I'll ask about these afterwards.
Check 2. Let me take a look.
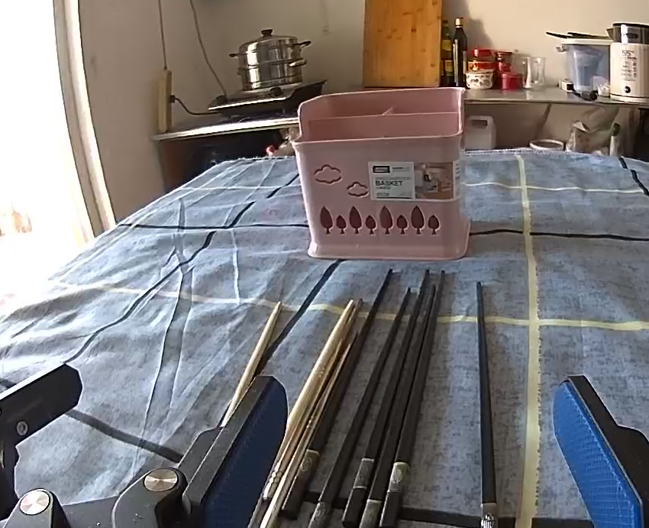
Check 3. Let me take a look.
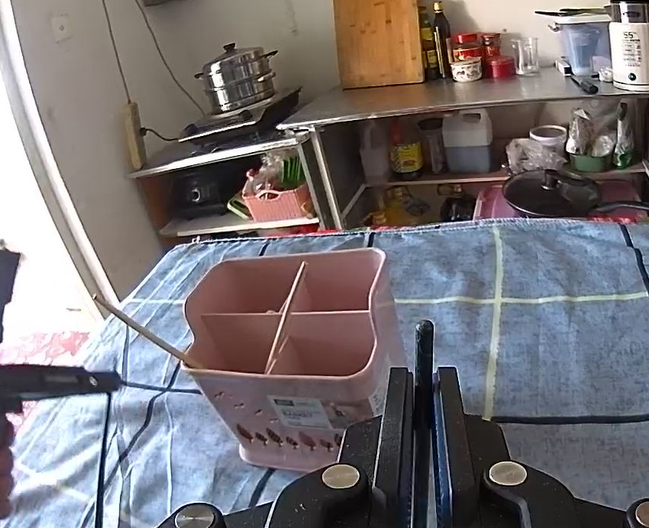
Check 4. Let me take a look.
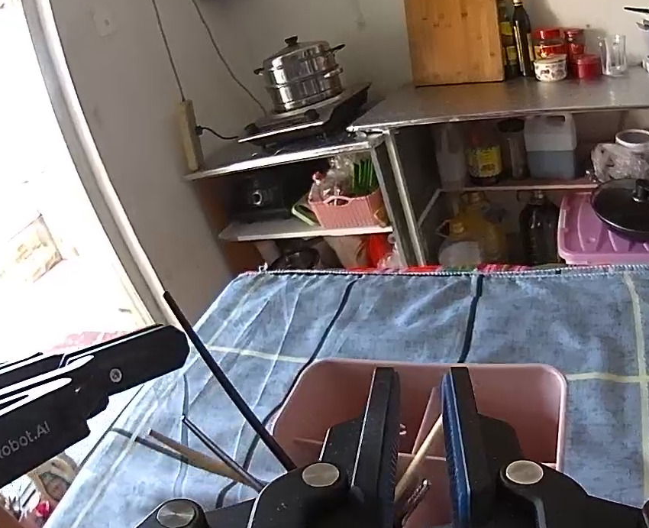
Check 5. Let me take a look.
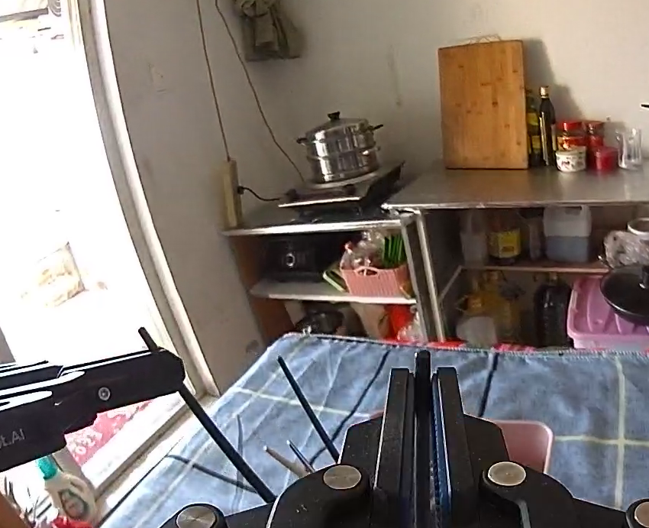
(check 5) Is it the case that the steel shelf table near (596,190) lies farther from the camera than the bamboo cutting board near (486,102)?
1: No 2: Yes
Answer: 1
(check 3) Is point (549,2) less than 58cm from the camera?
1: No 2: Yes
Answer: 1
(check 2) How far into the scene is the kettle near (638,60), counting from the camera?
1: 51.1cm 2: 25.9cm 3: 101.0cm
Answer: 3
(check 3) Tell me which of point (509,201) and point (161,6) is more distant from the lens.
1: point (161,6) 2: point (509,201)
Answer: 1
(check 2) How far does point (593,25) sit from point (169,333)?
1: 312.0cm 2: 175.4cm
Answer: 2
